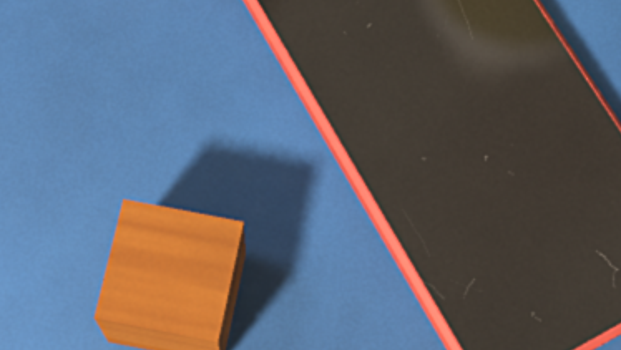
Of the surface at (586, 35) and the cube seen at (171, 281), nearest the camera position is the cube seen at (171, 281).
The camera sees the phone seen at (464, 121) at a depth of 35.7 centimetres.
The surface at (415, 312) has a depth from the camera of 35.0 centimetres.
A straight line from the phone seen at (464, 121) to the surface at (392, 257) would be 4.0 centimetres long.
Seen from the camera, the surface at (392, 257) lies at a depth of 35.4 centimetres.
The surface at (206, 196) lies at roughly 35.8 centimetres from the camera.
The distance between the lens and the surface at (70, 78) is 36.7 centimetres.
